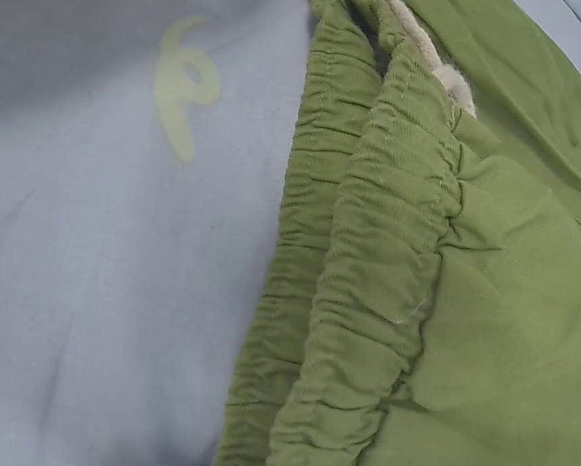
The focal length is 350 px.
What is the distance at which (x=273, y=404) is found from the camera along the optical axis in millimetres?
82

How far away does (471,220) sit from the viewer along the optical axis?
0.087 m

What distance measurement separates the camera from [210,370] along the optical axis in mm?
87

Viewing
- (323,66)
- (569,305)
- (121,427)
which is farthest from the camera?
(323,66)

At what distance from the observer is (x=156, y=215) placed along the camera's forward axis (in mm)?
94

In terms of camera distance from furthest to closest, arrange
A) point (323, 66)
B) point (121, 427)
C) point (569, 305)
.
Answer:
1. point (323, 66)
2. point (569, 305)
3. point (121, 427)

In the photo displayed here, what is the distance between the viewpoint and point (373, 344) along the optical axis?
74 mm

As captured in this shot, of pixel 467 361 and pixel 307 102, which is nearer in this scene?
pixel 467 361

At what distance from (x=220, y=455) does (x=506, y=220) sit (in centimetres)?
10.3

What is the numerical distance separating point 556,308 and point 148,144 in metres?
0.134

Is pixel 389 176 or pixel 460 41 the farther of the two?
pixel 460 41

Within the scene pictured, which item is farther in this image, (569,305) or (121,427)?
(569,305)

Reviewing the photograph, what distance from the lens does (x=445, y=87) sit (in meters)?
0.102

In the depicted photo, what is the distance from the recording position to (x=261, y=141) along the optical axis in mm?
114

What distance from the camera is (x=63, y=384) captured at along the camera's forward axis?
72 millimetres

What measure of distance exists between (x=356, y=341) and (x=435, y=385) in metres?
0.025

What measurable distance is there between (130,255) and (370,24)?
0.118 meters

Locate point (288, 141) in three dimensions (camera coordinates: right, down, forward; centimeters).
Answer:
(-0.1, -3.0, 11.9)

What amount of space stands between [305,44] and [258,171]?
0.205 feet

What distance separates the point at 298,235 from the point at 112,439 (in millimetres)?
72

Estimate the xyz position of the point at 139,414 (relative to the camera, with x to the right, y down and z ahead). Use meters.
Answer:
(-0.039, 0.041, 0.076)

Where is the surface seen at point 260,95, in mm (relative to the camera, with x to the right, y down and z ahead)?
(-11, -46, 120)

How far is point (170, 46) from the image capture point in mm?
111
